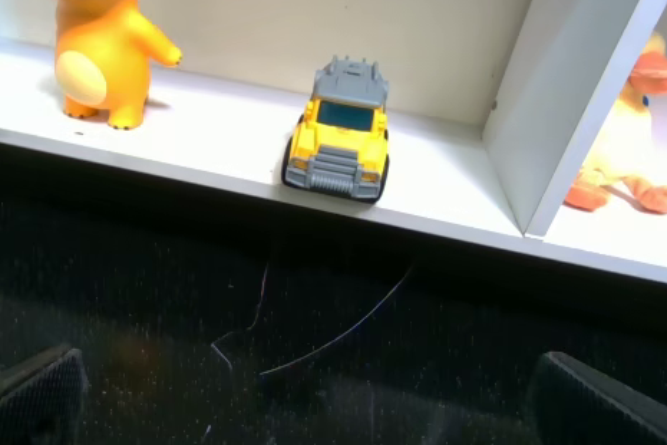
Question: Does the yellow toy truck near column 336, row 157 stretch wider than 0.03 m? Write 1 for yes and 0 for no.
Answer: 1

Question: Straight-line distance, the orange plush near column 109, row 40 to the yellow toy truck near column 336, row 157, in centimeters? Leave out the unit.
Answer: 17.3

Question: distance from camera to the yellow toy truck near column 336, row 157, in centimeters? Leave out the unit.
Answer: 26.3

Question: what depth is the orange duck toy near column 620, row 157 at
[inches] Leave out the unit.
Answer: 12.9

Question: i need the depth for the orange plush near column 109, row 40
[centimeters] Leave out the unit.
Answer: 30.6

